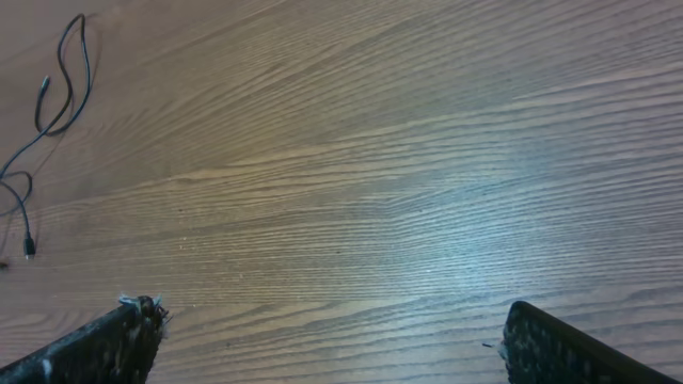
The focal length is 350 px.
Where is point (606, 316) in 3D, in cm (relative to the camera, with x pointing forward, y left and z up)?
(23.9, -18.7, -8.8)

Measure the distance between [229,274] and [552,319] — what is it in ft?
1.132

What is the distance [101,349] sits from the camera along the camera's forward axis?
70 mm

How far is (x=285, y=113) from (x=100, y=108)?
0.369 metres

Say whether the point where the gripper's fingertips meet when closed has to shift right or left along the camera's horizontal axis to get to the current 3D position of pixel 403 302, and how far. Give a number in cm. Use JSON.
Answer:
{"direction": "right", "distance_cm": 5.6}

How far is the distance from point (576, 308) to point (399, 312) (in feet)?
0.426

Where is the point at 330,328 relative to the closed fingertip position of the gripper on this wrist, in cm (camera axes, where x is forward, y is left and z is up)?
(22.1, 0.7, -9.1)

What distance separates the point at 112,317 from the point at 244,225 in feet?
1.020

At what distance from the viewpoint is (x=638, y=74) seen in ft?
0.884

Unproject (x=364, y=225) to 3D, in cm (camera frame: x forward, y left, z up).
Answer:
(32.8, -2.4, -3.3)

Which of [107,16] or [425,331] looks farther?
[107,16]

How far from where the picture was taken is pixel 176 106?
487mm

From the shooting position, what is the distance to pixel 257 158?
0.402 m

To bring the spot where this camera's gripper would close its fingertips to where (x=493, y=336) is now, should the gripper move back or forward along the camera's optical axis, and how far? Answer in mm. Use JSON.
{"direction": "forward", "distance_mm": 168}

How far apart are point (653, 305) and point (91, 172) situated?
2.200 ft

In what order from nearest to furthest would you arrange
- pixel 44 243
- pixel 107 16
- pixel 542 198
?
pixel 542 198 < pixel 44 243 < pixel 107 16

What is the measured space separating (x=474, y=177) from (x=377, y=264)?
0.374 feet

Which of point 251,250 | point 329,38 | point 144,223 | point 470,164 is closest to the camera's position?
point 470,164

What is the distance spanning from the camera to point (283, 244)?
0.358 metres

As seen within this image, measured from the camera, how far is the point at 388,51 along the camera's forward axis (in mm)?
367

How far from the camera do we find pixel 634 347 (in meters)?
0.230

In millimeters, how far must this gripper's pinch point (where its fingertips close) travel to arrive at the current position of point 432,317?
216

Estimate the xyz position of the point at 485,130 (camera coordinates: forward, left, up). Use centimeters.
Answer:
(30.6, -12.9, 5.3)

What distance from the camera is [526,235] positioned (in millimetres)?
272

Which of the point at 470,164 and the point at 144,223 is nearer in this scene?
the point at 470,164

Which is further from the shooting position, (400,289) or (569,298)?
(400,289)

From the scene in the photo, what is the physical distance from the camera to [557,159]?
0.277 meters
